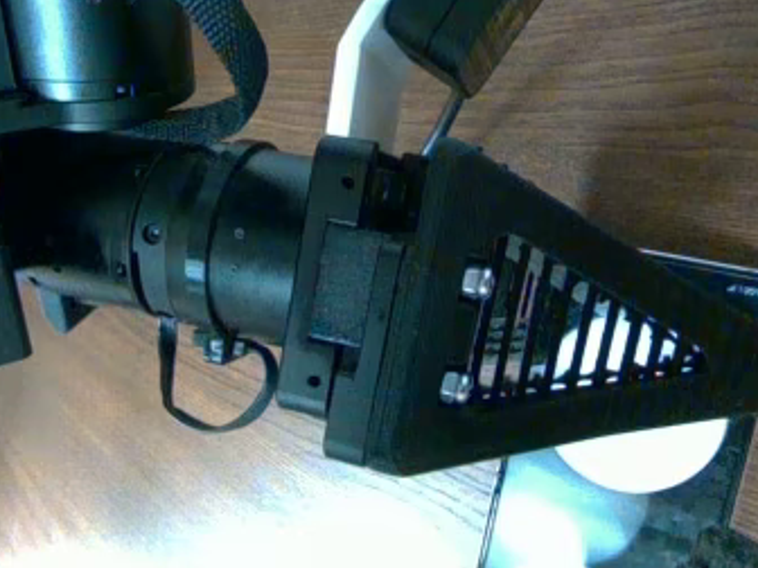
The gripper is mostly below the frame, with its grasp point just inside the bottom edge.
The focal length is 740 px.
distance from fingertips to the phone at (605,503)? Roughly 18.6 centimetres.
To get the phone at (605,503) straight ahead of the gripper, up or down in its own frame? Down.
